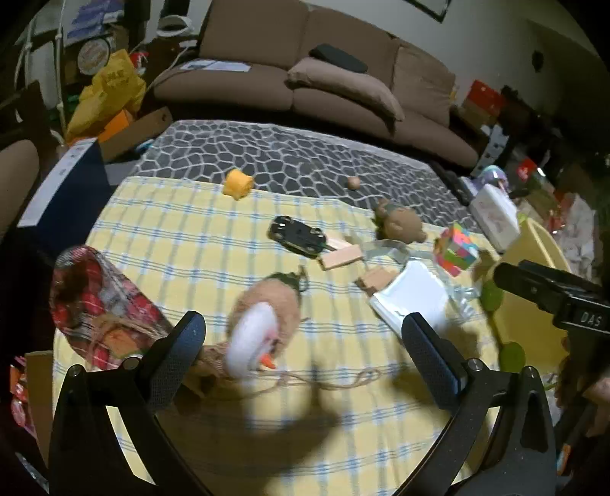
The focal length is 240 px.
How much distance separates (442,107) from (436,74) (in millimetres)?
259

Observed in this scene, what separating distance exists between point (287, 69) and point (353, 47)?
46.1 centimetres

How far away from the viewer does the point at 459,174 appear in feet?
4.03

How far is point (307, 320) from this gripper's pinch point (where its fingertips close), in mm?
98

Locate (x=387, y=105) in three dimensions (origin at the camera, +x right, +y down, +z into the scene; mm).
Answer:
(358, -600, 826)

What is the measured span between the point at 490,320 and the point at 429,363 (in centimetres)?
35.0

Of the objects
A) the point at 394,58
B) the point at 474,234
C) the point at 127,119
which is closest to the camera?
the point at 474,234

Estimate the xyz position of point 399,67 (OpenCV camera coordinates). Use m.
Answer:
(0.652, -1.209, 1.151)

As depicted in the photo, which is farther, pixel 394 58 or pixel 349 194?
pixel 394 58

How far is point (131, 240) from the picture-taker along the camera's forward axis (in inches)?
8.54

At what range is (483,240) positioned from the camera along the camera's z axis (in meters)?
0.44

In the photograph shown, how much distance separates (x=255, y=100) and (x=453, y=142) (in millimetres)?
1139

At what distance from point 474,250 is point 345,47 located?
57.31 inches

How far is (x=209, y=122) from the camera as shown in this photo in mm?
424

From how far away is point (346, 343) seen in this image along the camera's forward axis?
21.5 centimetres

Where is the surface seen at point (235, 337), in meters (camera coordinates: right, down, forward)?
(-0.040, 0.054, 0.130)

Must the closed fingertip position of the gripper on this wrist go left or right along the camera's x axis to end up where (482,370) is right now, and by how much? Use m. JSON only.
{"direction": "right", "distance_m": 0.064}

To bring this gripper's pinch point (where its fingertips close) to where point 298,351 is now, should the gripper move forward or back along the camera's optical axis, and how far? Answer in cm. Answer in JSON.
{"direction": "forward", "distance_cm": 6.9}

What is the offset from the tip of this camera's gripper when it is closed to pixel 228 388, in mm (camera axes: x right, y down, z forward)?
(-61, 82, 30)

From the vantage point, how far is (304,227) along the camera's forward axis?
0.896ft

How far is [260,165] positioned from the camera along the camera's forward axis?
0.37 m

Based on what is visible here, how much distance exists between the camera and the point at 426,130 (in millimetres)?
1045

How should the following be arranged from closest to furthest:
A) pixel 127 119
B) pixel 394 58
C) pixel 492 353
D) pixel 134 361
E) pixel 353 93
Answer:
1. pixel 134 361
2. pixel 492 353
3. pixel 127 119
4. pixel 353 93
5. pixel 394 58

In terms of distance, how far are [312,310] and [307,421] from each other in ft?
0.36

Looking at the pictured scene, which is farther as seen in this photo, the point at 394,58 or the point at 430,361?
the point at 394,58

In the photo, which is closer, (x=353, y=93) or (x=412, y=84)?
(x=353, y=93)

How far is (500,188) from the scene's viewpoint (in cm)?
49.9
